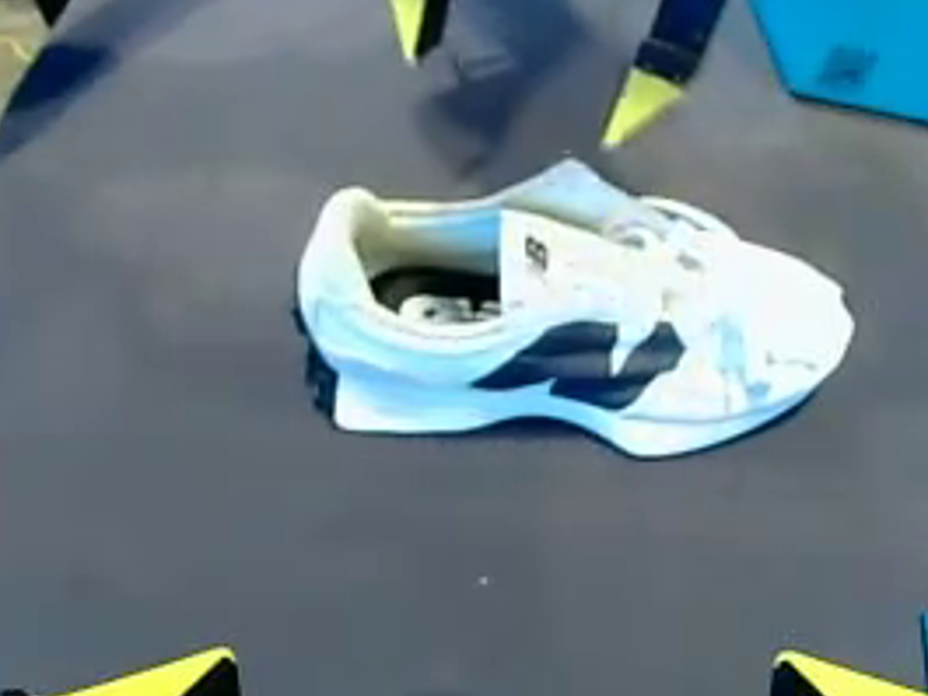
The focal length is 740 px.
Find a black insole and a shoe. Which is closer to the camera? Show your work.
Black insole: pixel (393, 281), depth ~ 36.3 cm
Shoe: pixel (586, 306), depth ~ 30.9 cm
Comparison: 30.9 < 36.3
Answer: shoe
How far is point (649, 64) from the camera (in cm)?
23.4
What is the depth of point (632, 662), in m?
0.337
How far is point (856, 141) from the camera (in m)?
0.517
